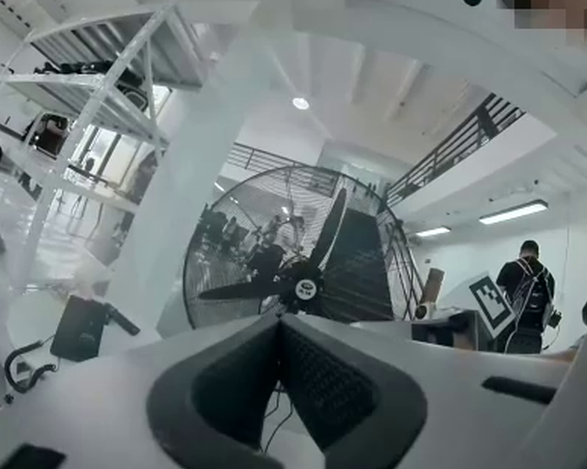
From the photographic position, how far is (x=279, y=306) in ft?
2.413

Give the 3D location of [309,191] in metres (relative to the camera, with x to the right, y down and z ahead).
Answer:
(0.054, -0.142, 0.746)

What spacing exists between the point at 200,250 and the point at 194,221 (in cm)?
53.8

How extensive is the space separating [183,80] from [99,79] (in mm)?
736

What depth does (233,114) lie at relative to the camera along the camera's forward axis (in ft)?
3.610

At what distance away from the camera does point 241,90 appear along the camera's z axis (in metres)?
1.056

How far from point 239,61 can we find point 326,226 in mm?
1078

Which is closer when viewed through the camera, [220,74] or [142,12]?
[142,12]

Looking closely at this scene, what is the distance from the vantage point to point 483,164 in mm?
2216

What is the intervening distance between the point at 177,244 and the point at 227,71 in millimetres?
994

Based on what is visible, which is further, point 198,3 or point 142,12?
point 198,3

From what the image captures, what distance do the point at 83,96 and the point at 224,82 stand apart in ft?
2.651

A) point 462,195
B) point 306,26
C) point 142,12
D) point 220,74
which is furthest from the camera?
point 462,195

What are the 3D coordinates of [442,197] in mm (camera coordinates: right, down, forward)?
(2233, -494, 3093)

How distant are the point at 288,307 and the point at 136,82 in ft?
4.334

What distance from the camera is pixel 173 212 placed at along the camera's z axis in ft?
3.220

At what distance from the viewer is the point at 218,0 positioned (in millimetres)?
1104

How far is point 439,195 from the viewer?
318.7 centimetres

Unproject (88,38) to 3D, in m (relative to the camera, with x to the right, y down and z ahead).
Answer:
(-1.344, -1.243, 0.814)

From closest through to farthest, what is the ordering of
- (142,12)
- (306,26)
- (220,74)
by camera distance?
(142,12) → (220,74) → (306,26)

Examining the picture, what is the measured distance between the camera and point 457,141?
124.92 inches

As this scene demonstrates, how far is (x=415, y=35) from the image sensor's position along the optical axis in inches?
42.58

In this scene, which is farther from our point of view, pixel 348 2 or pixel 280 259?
pixel 348 2
